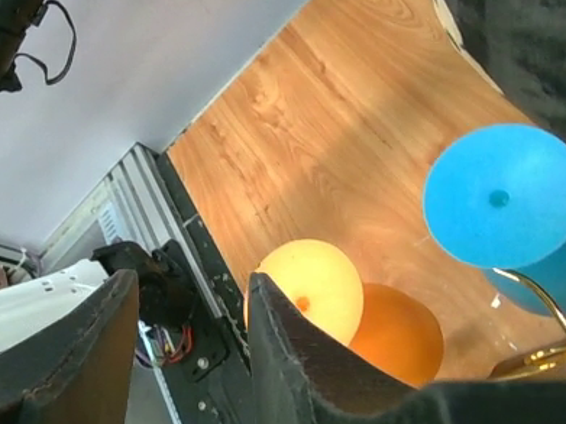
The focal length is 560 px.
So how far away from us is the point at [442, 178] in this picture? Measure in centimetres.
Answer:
31.3
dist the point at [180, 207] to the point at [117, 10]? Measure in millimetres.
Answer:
289
